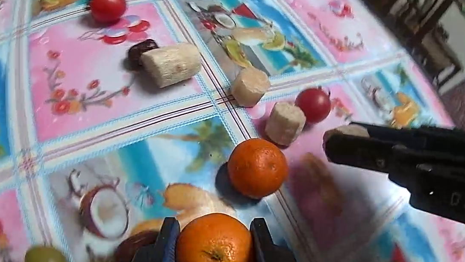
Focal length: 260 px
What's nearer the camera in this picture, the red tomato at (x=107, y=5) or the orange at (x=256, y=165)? The orange
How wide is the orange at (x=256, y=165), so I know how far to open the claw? Approx. 3.5 cm
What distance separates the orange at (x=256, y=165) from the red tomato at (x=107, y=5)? Approx. 17.9 cm
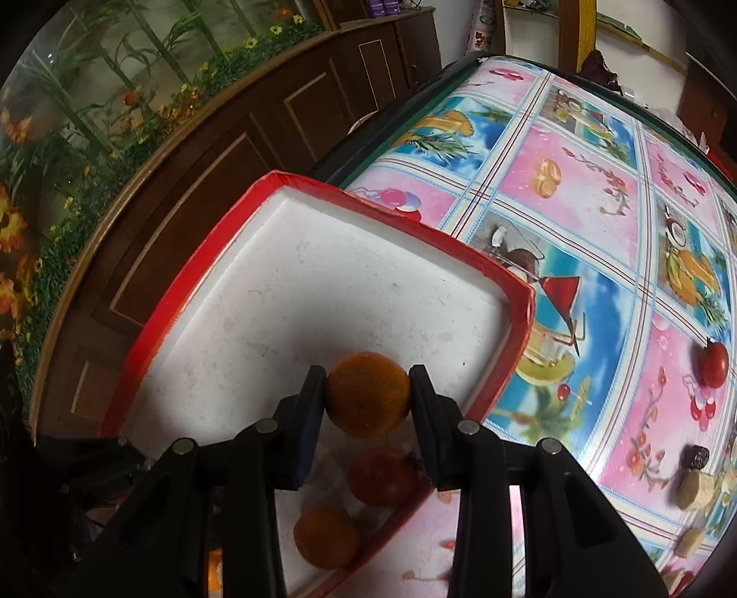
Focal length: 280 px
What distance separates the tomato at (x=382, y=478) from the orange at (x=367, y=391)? Approx. 4.5 cm
